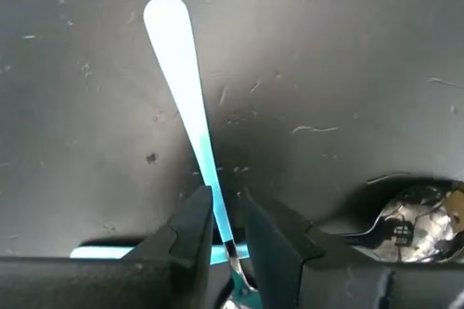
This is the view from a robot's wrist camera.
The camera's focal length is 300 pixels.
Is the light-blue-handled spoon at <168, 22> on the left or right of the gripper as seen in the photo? Left.
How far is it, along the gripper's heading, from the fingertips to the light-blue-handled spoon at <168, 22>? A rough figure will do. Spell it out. Four centimetres.
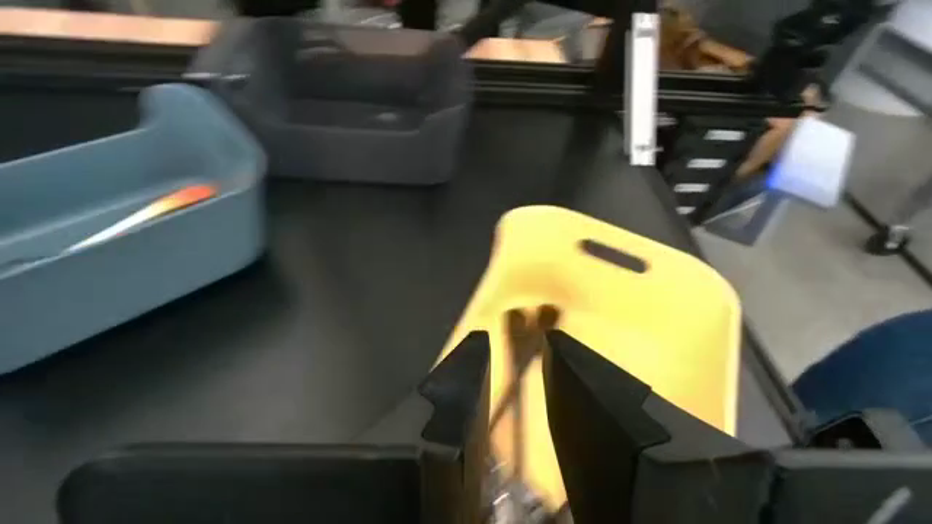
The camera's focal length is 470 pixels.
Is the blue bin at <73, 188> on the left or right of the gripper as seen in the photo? Left.
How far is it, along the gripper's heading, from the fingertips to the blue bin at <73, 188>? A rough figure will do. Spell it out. Twenty-four centimetres.
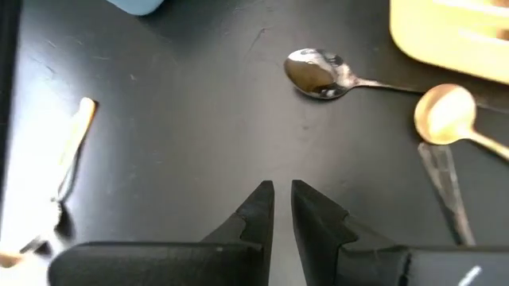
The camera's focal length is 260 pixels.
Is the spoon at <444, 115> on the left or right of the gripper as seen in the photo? Right.
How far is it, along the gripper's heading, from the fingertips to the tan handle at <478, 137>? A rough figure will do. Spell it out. Seven centimetres.
